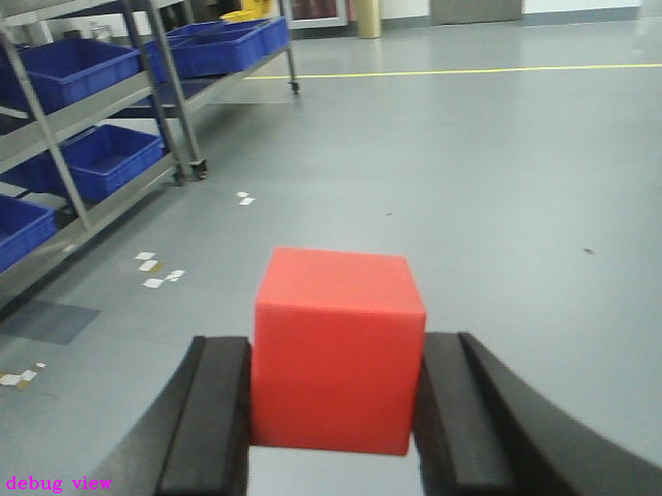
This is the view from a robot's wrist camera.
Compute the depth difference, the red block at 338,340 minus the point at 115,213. approximately -2.08 m
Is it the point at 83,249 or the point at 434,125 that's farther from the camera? the point at 434,125
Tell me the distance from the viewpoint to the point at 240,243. approximately 2.06 m
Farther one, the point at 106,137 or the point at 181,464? the point at 106,137
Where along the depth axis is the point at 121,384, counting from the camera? approximately 1.49 m
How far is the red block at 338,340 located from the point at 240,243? approximately 1.98 m
